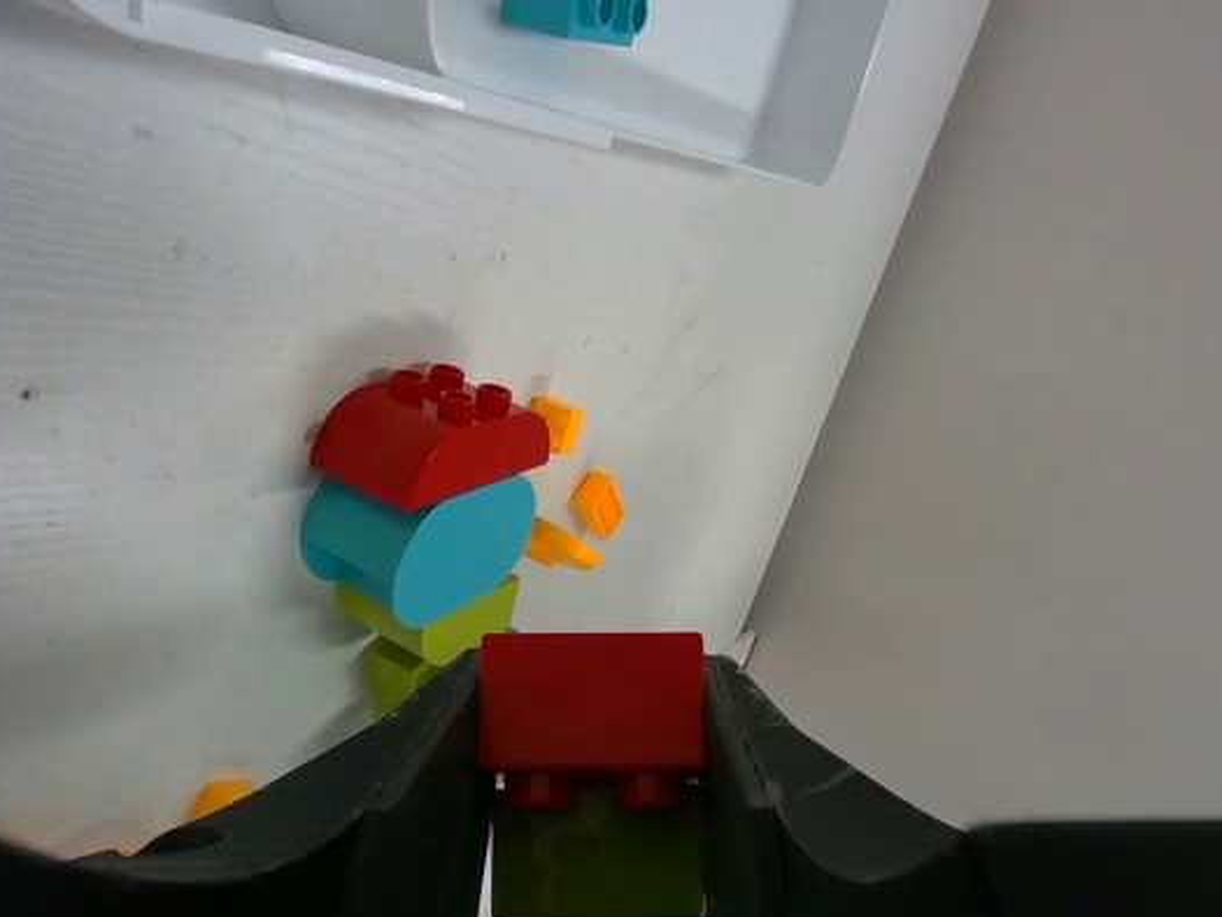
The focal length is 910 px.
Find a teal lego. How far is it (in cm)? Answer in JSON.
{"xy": [422, 564], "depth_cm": 23.0}
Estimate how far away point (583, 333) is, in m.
0.320
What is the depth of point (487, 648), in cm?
13.3
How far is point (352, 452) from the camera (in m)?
0.220
